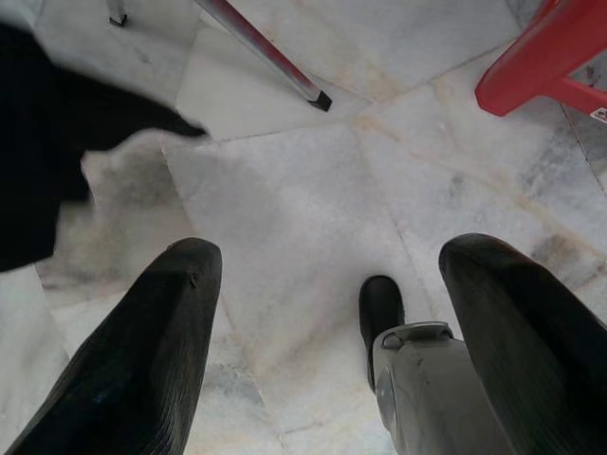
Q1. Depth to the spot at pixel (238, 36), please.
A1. about 473 mm

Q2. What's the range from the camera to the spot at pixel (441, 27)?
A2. about 633 mm

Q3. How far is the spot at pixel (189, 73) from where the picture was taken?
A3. about 670 mm

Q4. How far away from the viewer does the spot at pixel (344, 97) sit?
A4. about 644 mm

